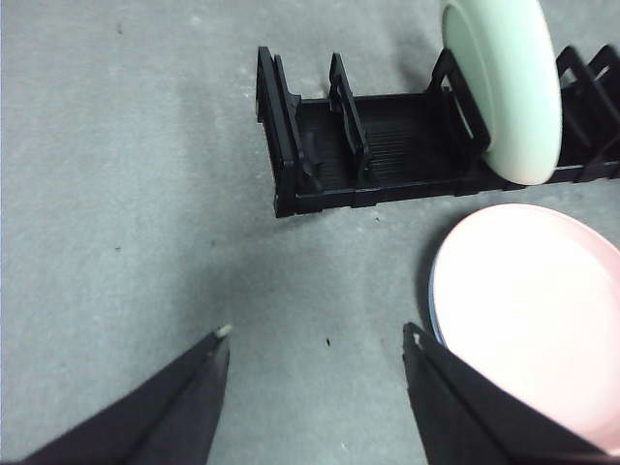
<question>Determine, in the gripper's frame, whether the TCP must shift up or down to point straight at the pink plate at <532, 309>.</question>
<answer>Go down.</answer>
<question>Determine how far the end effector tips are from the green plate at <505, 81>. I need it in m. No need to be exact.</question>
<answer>About 0.24 metres from the green plate at <505, 81>.</answer>
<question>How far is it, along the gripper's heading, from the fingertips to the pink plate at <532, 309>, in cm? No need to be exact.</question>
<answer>22 centimetres ahead.</answer>
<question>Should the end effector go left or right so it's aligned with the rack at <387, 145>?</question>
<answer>It's right for the rack at <387, 145>.</answer>
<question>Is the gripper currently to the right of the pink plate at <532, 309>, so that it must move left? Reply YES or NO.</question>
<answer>NO</answer>
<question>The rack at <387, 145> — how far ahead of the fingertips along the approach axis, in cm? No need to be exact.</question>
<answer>33 centimetres from the fingertips.</answer>
